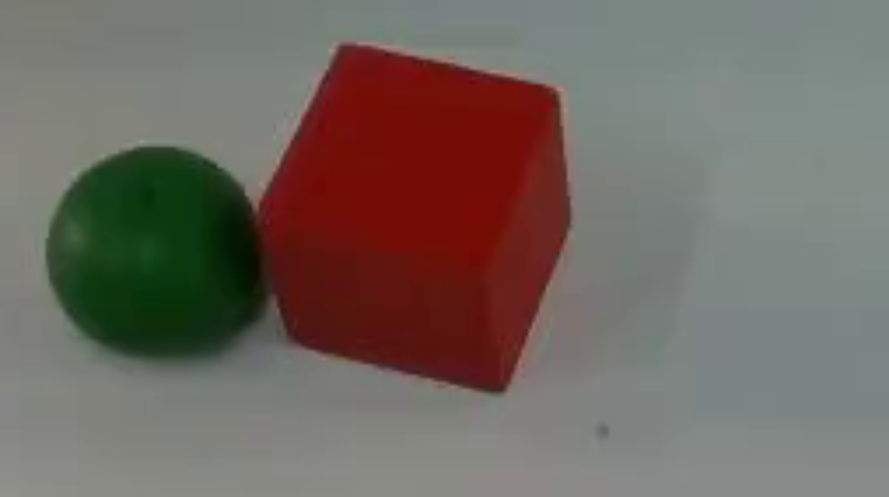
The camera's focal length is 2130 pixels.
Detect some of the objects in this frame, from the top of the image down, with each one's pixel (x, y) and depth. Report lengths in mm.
red cube: [414, 215]; 425 mm
green ball: [152, 250]; 432 mm

